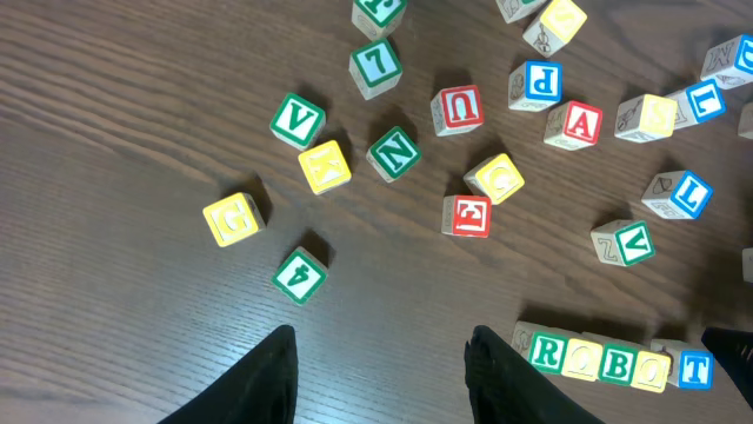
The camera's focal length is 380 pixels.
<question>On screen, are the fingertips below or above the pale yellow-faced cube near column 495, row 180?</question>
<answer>Below</answer>
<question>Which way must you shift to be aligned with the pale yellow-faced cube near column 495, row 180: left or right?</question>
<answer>Right</answer>
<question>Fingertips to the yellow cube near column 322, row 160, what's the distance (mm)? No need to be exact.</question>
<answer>197 mm</answer>
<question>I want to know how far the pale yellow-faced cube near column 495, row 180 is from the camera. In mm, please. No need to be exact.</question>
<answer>290 mm</answer>
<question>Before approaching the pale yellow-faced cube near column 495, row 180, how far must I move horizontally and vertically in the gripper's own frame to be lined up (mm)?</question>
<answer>89 mm right, then 34 mm down</answer>
